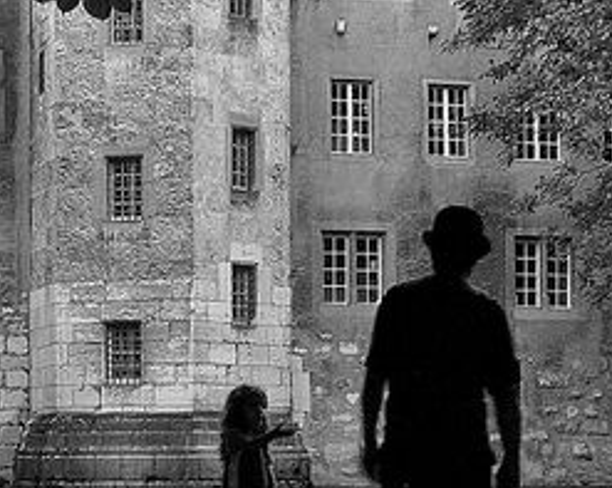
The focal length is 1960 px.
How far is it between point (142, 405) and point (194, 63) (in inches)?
242

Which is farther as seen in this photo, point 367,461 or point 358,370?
point 358,370

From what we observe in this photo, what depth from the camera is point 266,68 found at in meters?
36.3

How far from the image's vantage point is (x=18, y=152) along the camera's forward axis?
3753 cm

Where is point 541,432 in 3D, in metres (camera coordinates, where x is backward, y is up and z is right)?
(-39.26, -3.72, 4.64)

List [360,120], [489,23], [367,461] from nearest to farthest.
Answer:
[367,461] → [489,23] → [360,120]

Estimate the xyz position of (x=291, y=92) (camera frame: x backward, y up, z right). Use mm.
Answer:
(-38024, 2931, -290)

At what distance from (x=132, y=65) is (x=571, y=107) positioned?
8.63 m

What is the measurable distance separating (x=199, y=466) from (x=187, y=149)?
5.61m

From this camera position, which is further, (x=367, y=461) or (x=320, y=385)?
(x=320, y=385)

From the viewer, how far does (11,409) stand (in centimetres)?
3697

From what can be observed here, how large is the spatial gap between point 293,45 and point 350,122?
1929mm

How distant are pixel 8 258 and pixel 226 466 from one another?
26.5 metres

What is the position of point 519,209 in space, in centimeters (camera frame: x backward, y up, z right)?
(-3695, 65, 396)

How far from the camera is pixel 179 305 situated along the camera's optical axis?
34.4m

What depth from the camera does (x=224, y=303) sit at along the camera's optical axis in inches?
1373

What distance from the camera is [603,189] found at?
32205 mm

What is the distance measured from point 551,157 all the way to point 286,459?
9.42 metres

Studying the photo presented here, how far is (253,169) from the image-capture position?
35.9 m

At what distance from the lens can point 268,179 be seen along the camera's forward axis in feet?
118

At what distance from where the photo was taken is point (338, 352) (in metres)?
38.0

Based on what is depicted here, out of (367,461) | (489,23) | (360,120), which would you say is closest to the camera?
(367,461)
